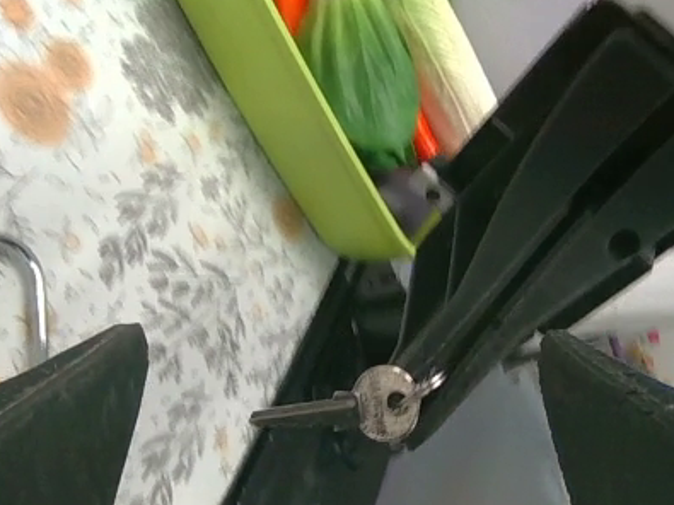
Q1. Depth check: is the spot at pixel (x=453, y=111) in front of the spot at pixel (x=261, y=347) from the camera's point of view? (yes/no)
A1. No.

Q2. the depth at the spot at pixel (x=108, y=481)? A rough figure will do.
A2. 5 inches.

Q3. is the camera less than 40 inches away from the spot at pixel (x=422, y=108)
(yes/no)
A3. Yes.

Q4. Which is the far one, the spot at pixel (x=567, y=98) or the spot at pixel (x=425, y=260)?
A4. The spot at pixel (x=425, y=260).

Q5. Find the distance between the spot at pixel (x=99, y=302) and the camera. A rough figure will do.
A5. 14 inches.

